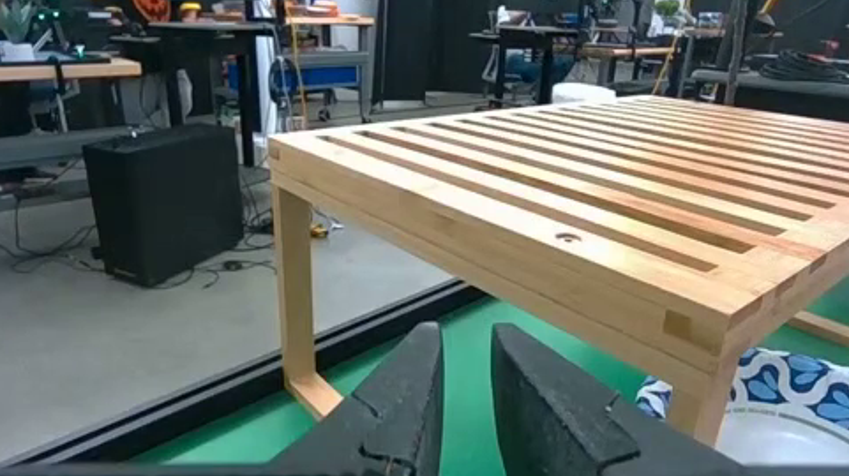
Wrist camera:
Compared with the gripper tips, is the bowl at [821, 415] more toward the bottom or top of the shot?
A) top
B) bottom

B)

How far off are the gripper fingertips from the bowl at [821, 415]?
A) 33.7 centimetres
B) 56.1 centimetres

A)

